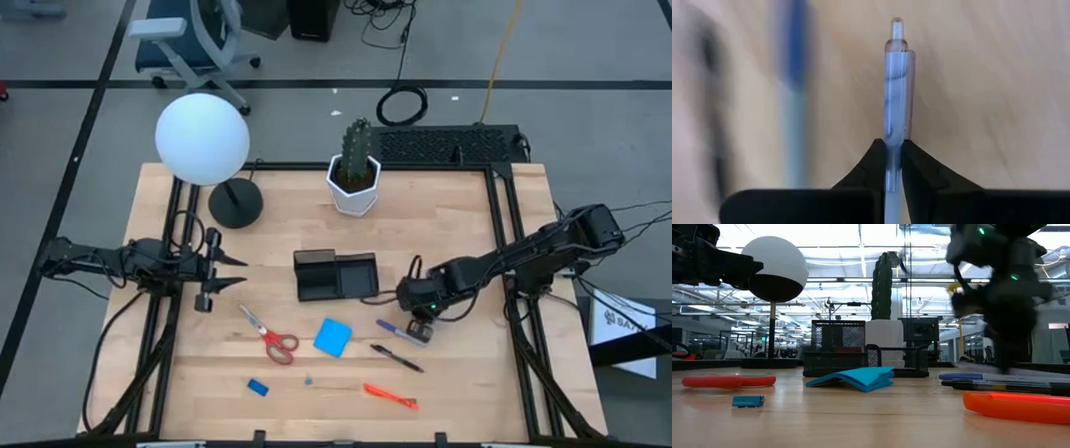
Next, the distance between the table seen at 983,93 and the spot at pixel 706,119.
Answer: About 18.6 centimeters.
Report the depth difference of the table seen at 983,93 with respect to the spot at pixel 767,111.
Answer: About -2.6 centimeters.
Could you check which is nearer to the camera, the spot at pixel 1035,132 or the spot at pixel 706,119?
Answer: The spot at pixel 1035,132.
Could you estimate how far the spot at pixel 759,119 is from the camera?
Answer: About 13.7 centimeters.
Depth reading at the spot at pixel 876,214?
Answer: About 4.0 centimeters.
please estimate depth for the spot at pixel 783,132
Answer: About 13.6 centimeters.
